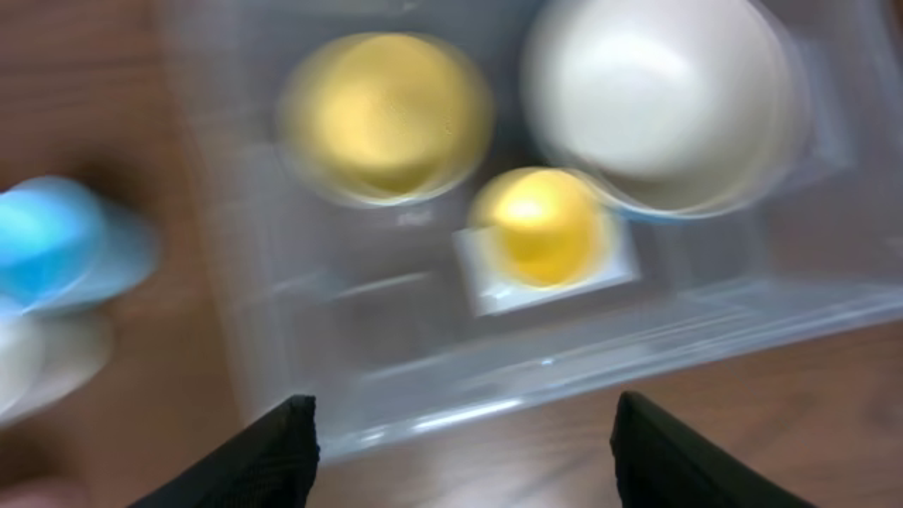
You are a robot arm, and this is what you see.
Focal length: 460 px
Input: Check whether the container at (356, 326) sits less than 60 cm away from the jaw tips. (Y/N)
Output: Y.
Input: Is the yellow cup at (541, 213) to the gripper's left or to its right?
Output: Looks like right.
Input: Suppose you drive the end effector forward by 17 cm. Would you still come up short of the yellow cup at (541, 213)? (Y/N)
Output: Y.
